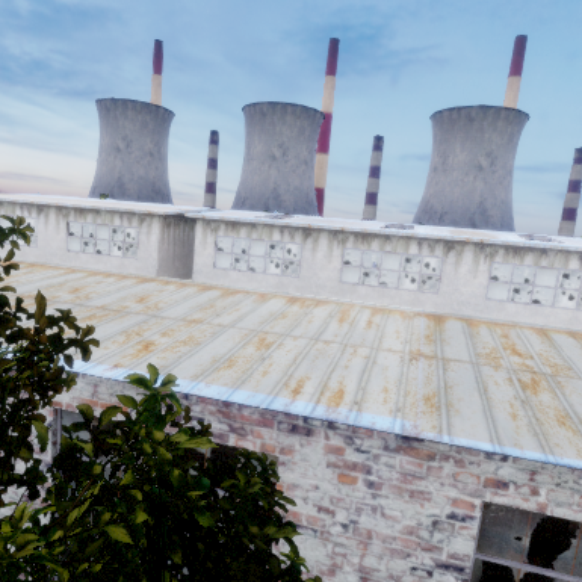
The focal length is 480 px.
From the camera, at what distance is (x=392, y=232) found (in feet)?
89.3

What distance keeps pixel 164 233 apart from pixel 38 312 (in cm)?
2995

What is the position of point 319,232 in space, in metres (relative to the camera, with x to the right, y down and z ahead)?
(1.63, -3.37, 28.65)

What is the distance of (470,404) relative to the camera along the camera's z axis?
6.74m

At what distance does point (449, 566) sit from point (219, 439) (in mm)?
3390

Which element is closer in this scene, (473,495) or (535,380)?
(473,495)

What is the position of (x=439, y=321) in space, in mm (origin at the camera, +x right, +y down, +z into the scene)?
(3311, 710, 10961)

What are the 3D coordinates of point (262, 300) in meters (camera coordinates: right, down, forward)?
(-0.72, 0.25, 11.78)

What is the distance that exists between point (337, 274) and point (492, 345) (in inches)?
757

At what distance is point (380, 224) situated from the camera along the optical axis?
32.5 metres

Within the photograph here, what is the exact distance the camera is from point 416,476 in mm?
6019

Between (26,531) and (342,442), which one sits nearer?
(26,531)

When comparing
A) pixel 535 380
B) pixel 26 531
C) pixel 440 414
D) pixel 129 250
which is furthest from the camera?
pixel 129 250

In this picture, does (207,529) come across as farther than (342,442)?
No

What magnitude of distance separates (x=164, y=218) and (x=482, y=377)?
89.5ft

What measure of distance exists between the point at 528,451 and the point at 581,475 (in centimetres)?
65

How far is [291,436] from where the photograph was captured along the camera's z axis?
21.0 feet

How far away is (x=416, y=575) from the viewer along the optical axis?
20.1 feet

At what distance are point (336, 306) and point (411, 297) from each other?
1692 centimetres

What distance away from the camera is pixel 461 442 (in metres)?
5.68

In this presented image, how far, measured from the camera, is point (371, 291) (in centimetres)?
2816

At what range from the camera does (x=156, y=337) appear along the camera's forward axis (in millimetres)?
8548

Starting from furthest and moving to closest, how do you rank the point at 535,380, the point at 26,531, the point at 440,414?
the point at 535,380, the point at 440,414, the point at 26,531
